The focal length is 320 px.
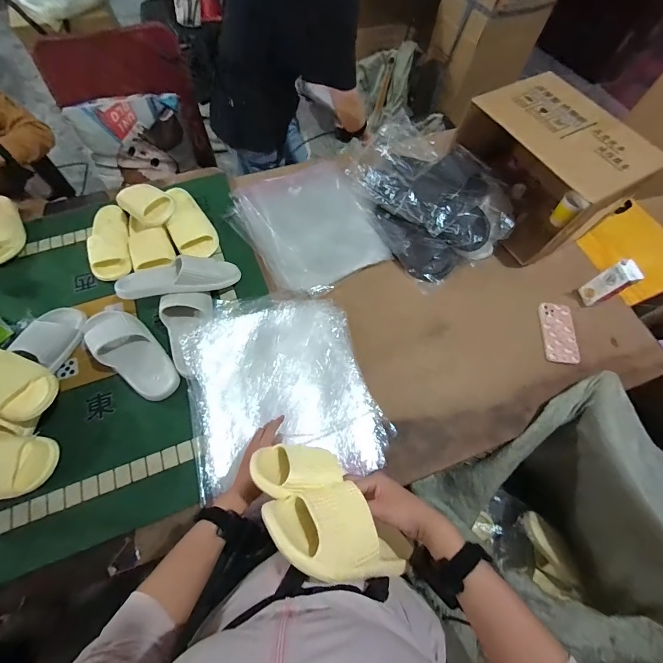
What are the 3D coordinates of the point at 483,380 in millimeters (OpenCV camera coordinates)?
(437, 140, 932)

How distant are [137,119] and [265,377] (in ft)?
3.393

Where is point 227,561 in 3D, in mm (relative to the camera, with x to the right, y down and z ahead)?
(-148, 328, 464)

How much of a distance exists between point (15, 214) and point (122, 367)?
21.78 inches

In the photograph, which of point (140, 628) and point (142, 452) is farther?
point (142, 452)

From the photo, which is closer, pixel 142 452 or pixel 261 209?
pixel 142 452

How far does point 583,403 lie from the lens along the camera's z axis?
68.9cm

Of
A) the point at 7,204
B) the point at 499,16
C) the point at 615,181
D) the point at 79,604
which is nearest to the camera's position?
the point at 79,604

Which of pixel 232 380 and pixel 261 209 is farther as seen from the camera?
pixel 261 209

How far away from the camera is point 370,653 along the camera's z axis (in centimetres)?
23.4

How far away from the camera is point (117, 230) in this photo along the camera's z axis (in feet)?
2.687

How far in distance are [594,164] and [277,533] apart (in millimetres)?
933

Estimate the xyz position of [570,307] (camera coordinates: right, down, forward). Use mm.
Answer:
(610, -62, 826)

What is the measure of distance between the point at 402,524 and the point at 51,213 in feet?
3.901

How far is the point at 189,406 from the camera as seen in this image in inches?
26.83

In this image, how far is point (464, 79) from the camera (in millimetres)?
1601

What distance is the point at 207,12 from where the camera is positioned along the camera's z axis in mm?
1568

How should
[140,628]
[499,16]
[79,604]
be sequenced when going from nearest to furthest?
[140,628] < [79,604] < [499,16]

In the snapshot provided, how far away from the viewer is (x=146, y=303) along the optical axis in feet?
2.608

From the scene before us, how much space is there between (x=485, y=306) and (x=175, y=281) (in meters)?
0.826

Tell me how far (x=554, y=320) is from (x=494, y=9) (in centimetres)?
149.0

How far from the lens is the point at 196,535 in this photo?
16.80 inches

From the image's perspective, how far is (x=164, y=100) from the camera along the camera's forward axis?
1106 mm
